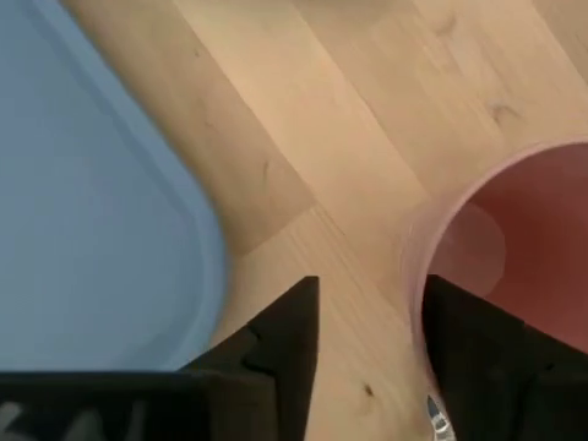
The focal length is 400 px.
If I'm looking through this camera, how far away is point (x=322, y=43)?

0.197 meters

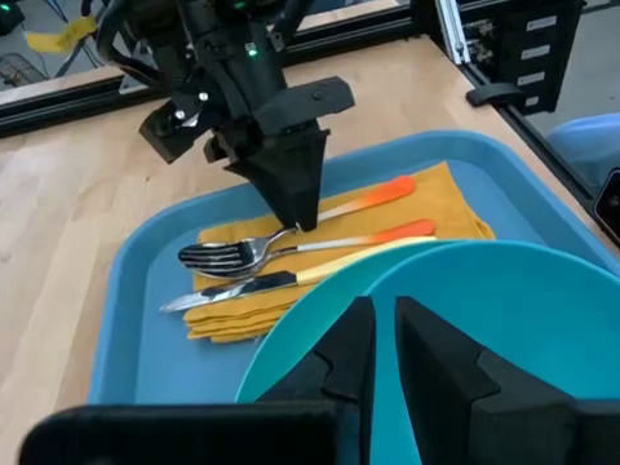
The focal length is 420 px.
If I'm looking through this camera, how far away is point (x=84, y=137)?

0.566 meters

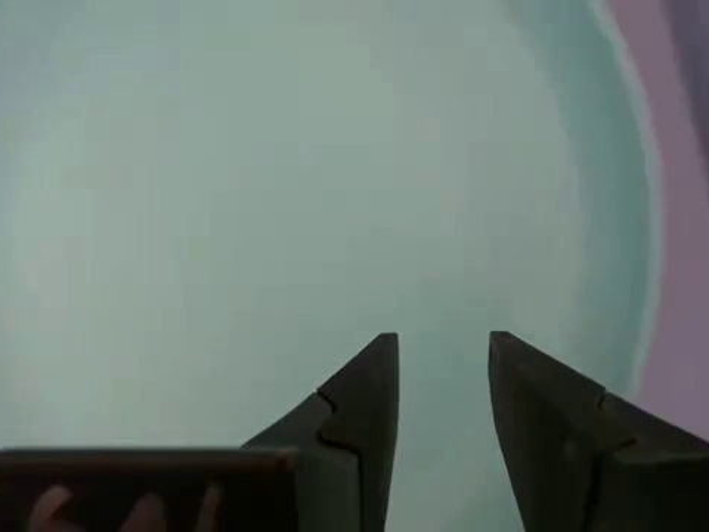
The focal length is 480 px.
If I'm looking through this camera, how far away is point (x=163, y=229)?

0.176 meters

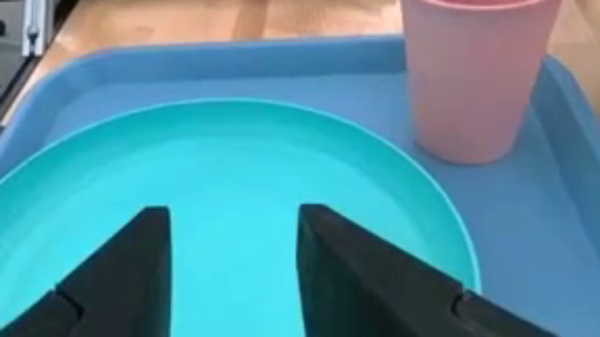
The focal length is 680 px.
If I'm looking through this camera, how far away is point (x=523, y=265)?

0.356 meters

